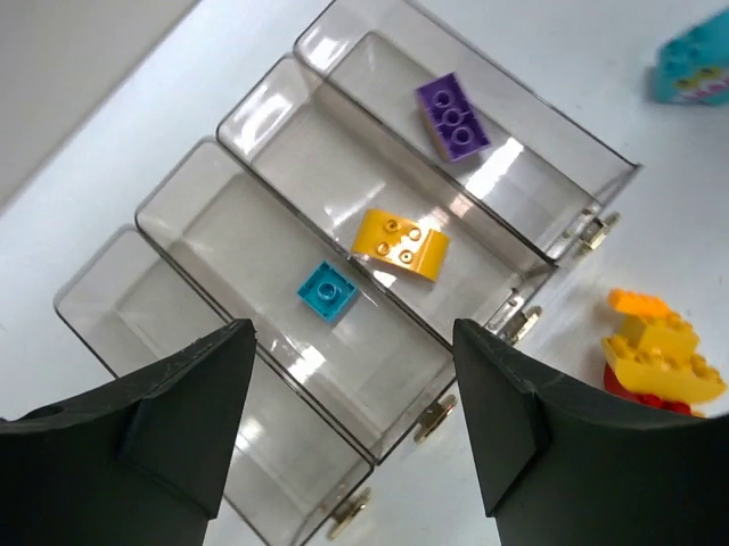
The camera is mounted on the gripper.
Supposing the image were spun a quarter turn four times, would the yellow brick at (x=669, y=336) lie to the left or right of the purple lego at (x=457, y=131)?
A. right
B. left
A. right

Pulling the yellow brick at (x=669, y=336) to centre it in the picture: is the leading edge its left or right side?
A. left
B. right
A. left

